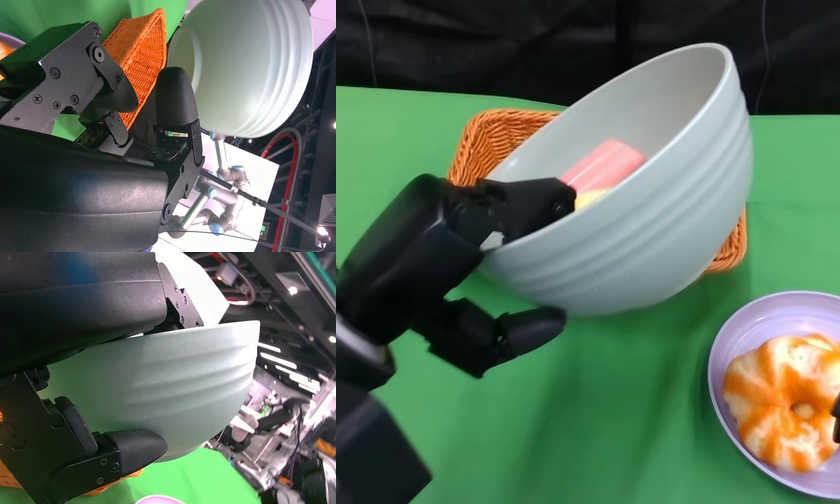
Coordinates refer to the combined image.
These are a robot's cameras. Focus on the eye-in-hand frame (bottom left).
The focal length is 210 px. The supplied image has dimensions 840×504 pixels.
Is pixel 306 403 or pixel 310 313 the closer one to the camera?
pixel 306 403

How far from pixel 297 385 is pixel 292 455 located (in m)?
3.525

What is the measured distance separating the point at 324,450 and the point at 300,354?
3189 millimetres

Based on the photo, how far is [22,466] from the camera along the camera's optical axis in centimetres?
6.7

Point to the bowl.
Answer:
(158, 396)

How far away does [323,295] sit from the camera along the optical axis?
3.478 meters

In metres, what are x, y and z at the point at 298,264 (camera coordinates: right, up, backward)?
(1.983, 1.720, -3.155)

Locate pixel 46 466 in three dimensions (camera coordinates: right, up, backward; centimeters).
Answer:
(-4.0, -2.9, -7.0)

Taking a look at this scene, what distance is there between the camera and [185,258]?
6.706ft

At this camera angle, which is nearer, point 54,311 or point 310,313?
point 54,311

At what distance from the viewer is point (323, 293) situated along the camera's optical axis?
345.7 centimetres

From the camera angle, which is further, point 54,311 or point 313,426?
point 313,426

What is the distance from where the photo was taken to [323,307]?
12.805 ft

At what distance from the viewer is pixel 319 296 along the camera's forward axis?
3713mm

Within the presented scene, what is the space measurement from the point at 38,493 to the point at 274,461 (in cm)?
308.2

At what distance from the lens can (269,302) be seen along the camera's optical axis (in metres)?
4.804

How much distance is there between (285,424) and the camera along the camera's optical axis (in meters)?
2.104

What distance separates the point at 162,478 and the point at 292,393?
5943 millimetres
